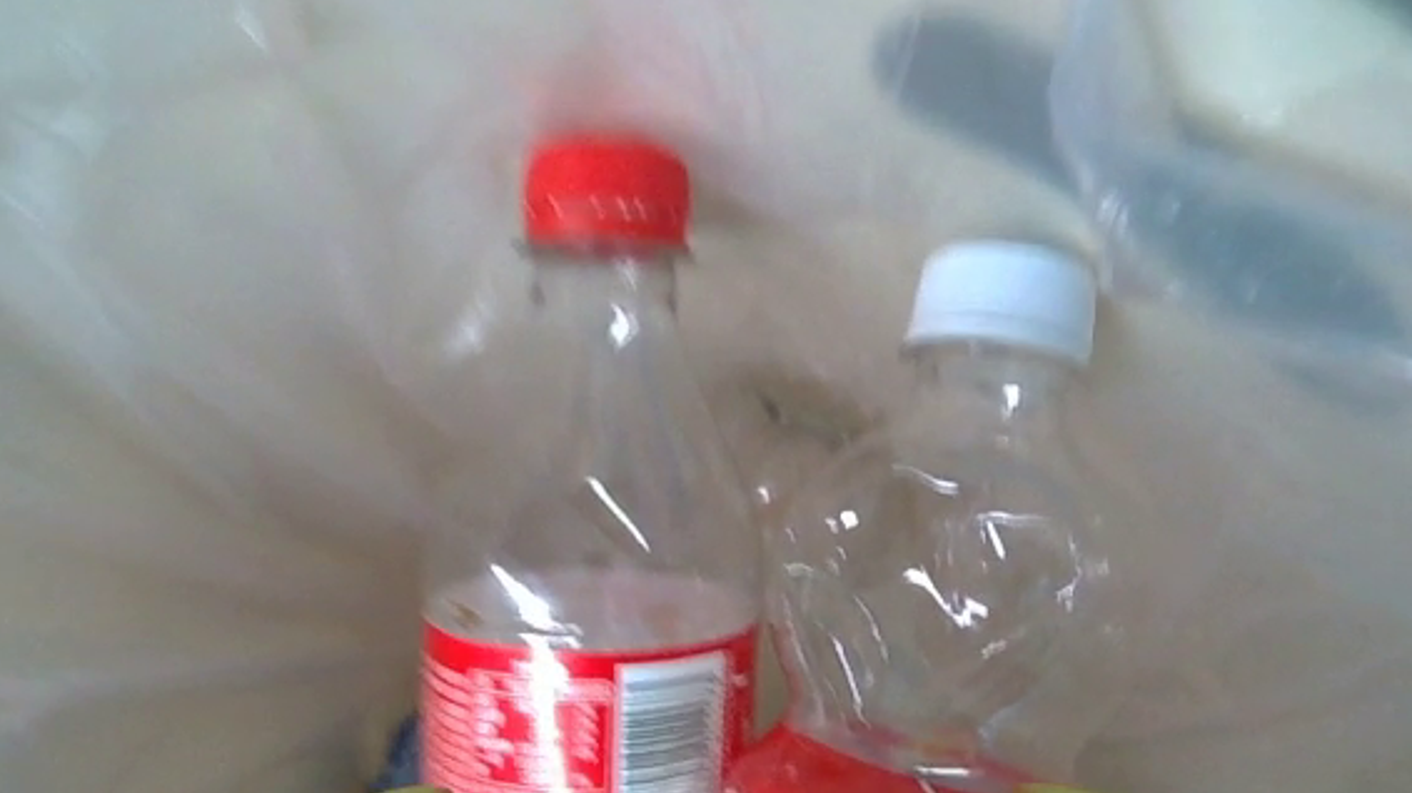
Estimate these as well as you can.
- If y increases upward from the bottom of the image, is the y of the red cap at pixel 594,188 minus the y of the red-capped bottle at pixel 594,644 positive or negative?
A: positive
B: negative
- A
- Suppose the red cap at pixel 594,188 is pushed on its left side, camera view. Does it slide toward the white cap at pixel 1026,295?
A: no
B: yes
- B
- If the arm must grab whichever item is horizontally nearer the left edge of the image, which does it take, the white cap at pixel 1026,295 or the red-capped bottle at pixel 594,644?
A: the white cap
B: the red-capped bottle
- B
